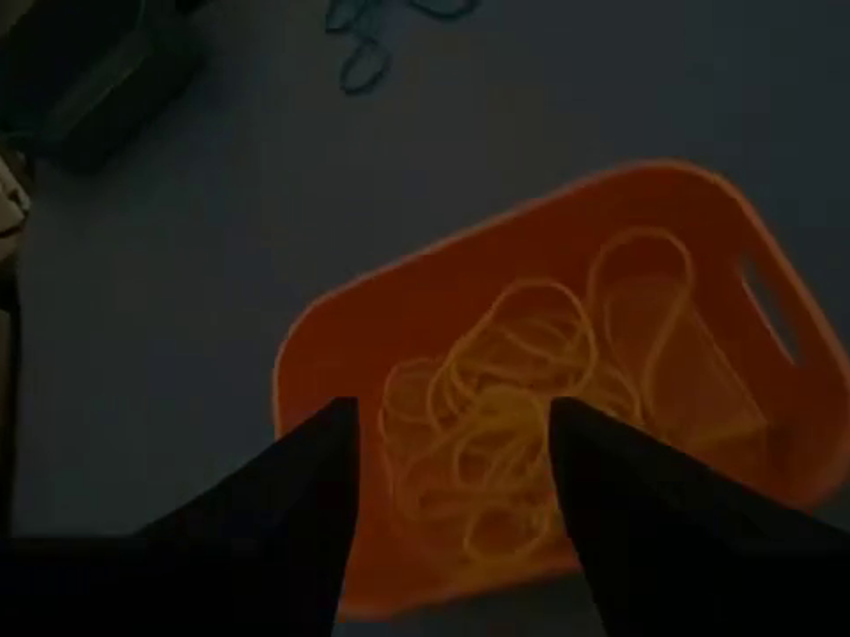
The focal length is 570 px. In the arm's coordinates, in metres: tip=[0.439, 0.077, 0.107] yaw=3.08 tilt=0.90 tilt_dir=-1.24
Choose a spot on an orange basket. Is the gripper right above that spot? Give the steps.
Orange basket: at (647, 237)
Going straight down, the gripper lands at: (580, 501)
Gap right in the image ≈ 0.038 m
Gap up in the image ≈ 0.076 m
Image right, in the arm's axes = (cos(yaw), sin(yaw)) = (cos(3.08), sin(3.08)) = (-0.998, 0.062)
Image up, in the arm's axes = (-sin(yaw), cos(yaw)) = (-0.062, -0.998)
Move = gap right × image right + gap up × image up = 0.038 × (-0.998, 0.062) + 0.076 × (-0.062, -0.998) = (-0.043, -0.073) m
Target = tip + move = (0.439, 0.077) + (-0.043, -0.073) = (0.396, 0.004) m
Distance to move = √((-0.043)² + (-0.073)²) = 0.085 m
Lined up (within 0.02 m)? 0.085 ≥ 0.02, so no
